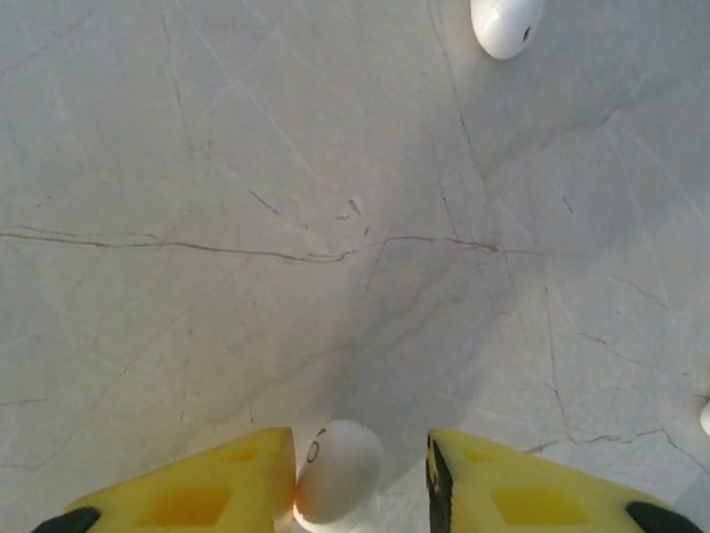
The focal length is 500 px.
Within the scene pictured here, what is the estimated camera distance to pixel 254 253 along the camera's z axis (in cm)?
9.3

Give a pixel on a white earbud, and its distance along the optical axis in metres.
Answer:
[337,474], 0.089 metres

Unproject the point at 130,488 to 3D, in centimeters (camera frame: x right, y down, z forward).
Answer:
(-3.1, 3.1, 6.9)

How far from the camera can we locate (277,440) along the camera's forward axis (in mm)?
84

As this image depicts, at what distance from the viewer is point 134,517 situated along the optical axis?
63mm

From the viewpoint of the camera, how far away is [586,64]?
11.6 cm

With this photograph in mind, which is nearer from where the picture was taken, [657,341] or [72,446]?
[72,446]

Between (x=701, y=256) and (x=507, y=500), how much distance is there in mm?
110

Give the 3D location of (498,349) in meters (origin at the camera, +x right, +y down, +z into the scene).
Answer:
(0.034, 0.019, 0.117)

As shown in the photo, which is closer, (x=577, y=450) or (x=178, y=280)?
(x=178, y=280)

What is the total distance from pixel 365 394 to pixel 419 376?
13 mm

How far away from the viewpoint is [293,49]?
0.090 m

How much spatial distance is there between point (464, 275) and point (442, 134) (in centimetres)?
3.1

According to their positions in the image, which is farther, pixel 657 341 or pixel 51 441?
pixel 657 341

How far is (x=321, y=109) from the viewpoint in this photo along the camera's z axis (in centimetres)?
9.4

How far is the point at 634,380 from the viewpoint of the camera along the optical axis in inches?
5.37

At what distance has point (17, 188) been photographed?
0.077 meters

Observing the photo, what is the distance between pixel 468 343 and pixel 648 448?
0.241ft
